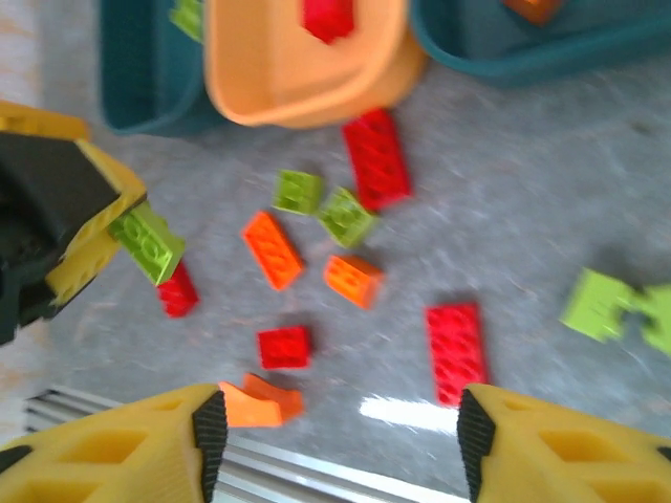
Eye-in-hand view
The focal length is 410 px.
- Relative to the red lego @ (456, 348), is the orange wedge on the left or the right in the image? Return JSON.
- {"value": "left"}
- After a forward step of 8.8 cm, would the gripper's fingertips sit beyond the red lego @ (456, 348)? Return JSON.
- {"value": false}
